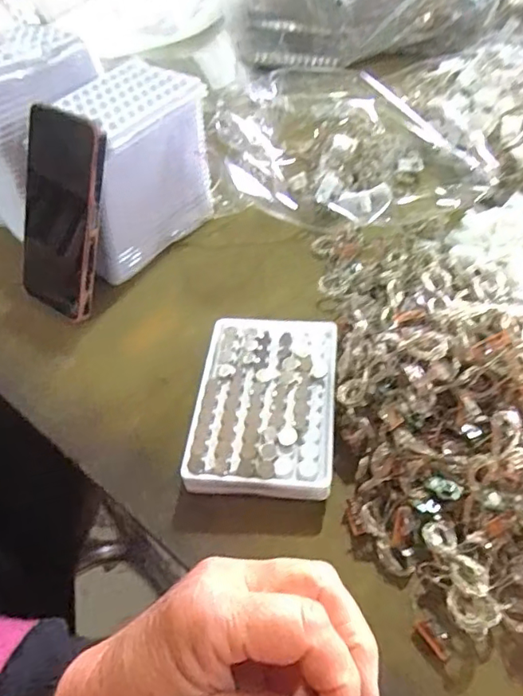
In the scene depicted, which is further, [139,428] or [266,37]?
[266,37]

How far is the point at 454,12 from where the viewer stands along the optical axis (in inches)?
26.37

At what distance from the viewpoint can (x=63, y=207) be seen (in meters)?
0.49

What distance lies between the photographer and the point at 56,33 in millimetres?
448

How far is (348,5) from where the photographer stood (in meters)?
0.66

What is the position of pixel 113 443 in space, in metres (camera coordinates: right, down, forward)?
(-0.104, 0.066, 0.403)

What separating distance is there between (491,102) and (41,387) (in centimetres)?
48.6

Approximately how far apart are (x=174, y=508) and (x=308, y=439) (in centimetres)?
9.6

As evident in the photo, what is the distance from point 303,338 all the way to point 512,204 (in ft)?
0.76

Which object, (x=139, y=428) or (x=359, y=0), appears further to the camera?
(x=359, y=0)

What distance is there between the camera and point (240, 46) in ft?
2.42

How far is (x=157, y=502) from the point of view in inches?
14.53

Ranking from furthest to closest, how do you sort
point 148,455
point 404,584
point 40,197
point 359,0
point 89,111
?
point 359,0
point 40,197
point 89,111
point 148,455
point 404,584

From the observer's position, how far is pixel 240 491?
14.23 inches

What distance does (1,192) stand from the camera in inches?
19.54

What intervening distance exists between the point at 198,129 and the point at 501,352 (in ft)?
1.06

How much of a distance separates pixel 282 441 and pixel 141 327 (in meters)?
0.17

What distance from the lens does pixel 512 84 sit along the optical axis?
495 mm

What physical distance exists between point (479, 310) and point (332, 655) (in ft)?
0.75

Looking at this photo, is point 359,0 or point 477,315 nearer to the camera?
point 477,315

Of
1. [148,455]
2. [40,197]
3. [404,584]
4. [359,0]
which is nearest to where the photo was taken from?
[404,584]

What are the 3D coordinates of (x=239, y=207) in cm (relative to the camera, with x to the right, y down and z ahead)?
(-2.2, -14.4, 54.1)

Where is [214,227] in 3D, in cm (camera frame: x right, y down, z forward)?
(-4.7, -12.1, 53.5)
